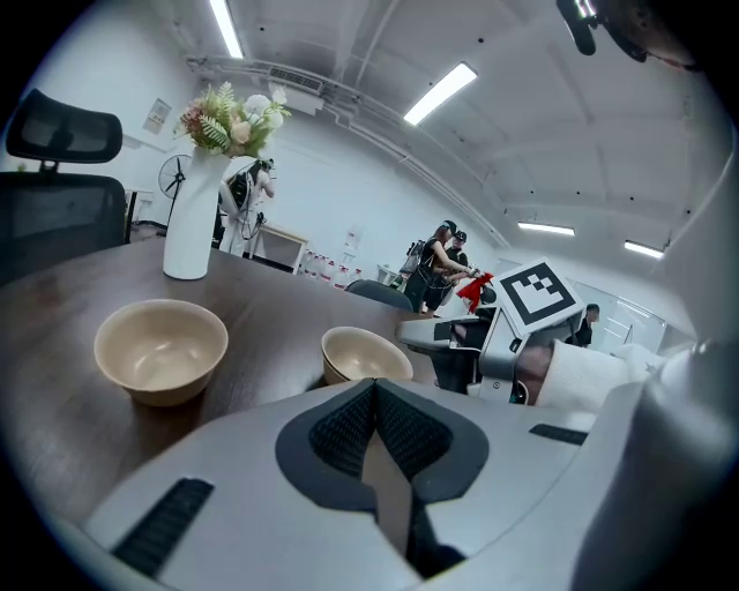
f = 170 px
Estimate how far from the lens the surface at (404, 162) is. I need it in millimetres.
2642
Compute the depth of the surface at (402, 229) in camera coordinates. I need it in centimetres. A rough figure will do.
338
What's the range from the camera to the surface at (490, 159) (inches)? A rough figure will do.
99
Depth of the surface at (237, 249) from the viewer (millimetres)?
1762
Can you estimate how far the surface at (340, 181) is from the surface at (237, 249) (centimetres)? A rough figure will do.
207
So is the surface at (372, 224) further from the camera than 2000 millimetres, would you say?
yes
